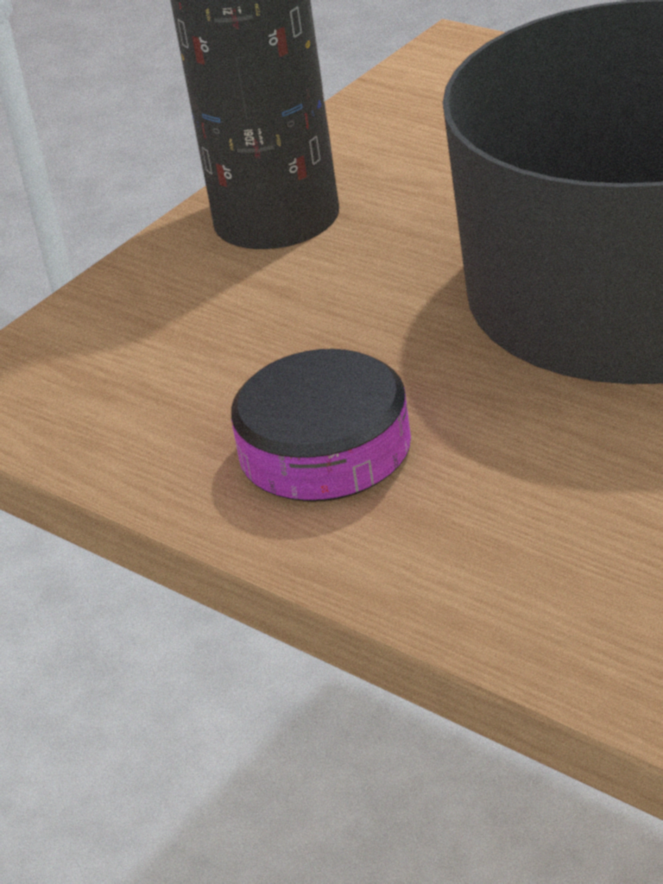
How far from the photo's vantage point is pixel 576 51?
1011 millimetres

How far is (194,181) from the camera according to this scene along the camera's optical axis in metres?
2.47

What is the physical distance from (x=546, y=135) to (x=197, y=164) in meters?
1.52

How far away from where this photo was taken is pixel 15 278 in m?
2.33

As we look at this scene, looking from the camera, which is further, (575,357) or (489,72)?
(489,72)

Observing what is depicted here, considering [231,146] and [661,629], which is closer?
[661,629]

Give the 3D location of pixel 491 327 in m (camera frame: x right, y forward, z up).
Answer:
(0.083, 0.956, 0.059)

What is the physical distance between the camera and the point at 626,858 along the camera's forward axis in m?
1.49

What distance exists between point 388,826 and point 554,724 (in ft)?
2.73

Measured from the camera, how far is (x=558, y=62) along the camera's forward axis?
101.1 centimetres

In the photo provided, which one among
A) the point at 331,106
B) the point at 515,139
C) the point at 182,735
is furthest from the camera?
the point at 182,735

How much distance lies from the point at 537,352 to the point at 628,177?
0.18 metres

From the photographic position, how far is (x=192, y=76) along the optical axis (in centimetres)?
101.3

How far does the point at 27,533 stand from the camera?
192.1cm

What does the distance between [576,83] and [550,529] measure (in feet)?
1.00

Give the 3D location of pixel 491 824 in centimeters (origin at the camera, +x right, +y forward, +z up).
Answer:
(13.4, 153.7, -32.0)

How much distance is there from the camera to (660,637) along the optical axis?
775 mm

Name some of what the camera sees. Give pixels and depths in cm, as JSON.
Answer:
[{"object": "can", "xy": [321, 425], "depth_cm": 86.4}]
